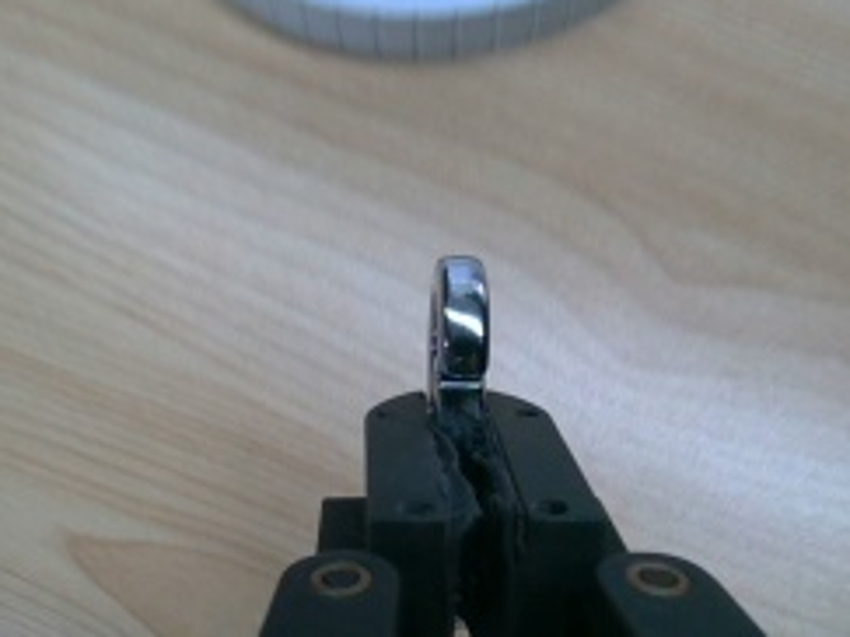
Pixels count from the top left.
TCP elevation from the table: 67 mm.
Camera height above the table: 178 mm.
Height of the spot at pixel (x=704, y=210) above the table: 0 mm.
